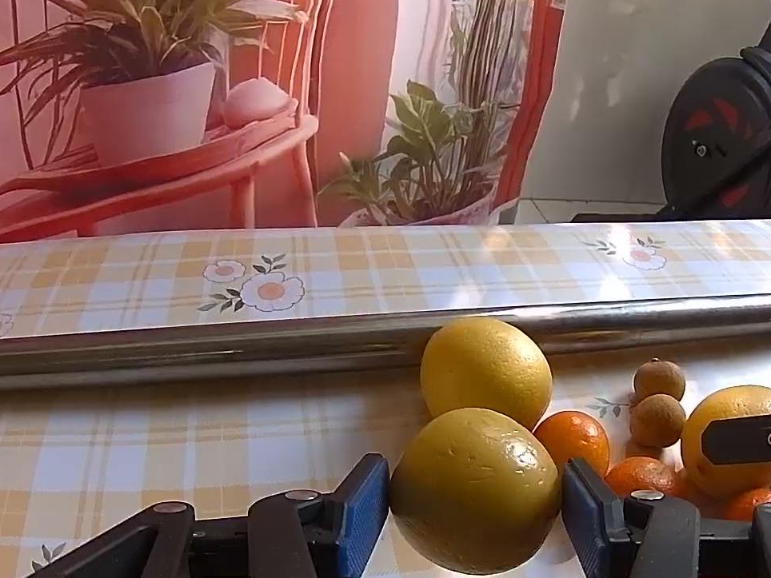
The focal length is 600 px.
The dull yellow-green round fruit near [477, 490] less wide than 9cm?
Yes
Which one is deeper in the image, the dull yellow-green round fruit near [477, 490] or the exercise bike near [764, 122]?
That's the exercise bike.
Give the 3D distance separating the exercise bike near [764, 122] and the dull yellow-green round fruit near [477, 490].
Straight line: 48.4in.
